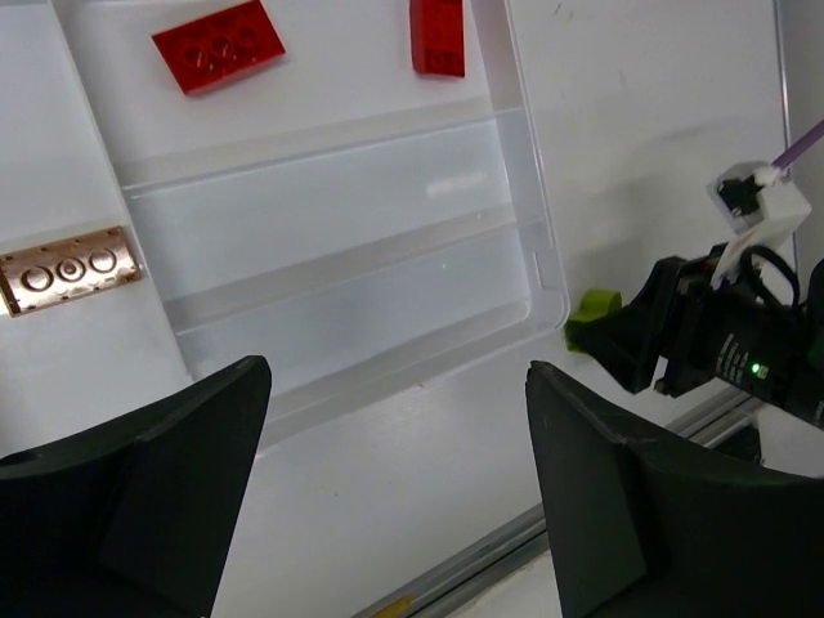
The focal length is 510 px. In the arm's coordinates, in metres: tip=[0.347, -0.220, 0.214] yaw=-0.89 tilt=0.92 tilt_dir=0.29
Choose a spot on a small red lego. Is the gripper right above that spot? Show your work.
Small red lego: pixel (222, 45)
Where the gripper would land: (266, 323)
Offset right in the picture: about -0.029 m
Offset up in the picture: about 0.157 m
Picture right, in the arm's axes = (cos(yaw), sin(yaw)) = (cos(-0.89), sin(-0.89)) = (0.629, -0.777)
Picture up, in the arm's axes = (-sin(yaw), cos(yaw)) = (0.777, 0.629)
Move = offset right * picture right + offset up * picture up = -0.029 * (0.629, -0.777) + 0.157 * (0.777, 0.629) = (0.104, 0.121) m
Target = tip + move = (0.347, -0.220) + (0.104, 0.121) = (0.451, -0.099) m
Length of the move = sqrt(0.104^2 + 0.121^2) = 0.160 m
Lined up (within 0.02 m)? 0.160 >= 0.02, so no
